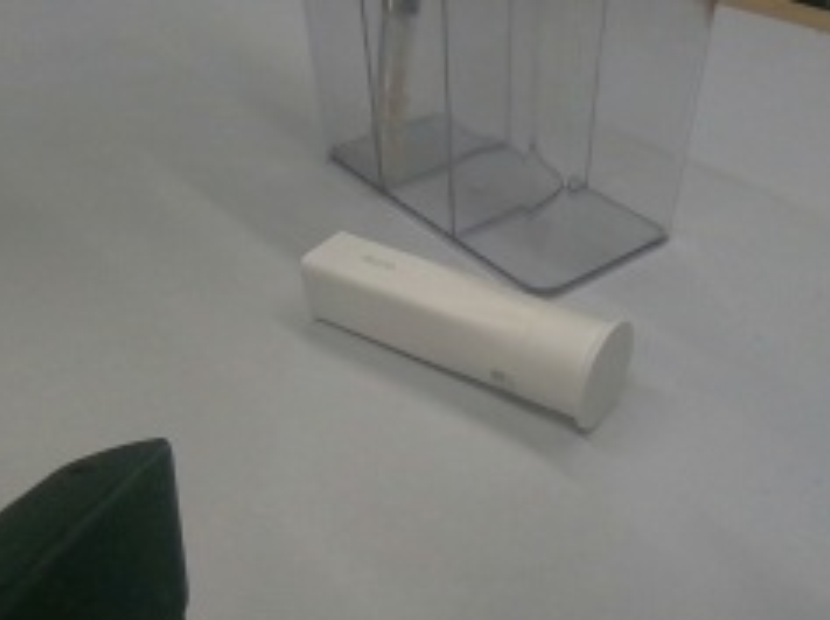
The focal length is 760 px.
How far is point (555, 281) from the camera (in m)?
0.224
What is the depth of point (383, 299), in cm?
19.3
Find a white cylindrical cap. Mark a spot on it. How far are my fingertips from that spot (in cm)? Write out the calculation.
Where the fingertips would meet: pixel (507, 464), depth ~ 11.2 cm
White cylindrical cap: pixel (467, 324), depth ~ 18.2 cm
Ahead = object depth - fingertip depth = 18.2 - 11.2 = 7.0 cm
Right of the fingertips ~ -0.4 cm
Down from the fingertips ~ -2.9 cm
Straight-line distance = sqrt(ahead**2 + right**2 + down**2) = sqrt(7.0**2 + (-0.4)**2 + (-2.9)**2) = 7.6 cm
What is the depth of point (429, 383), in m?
0.197
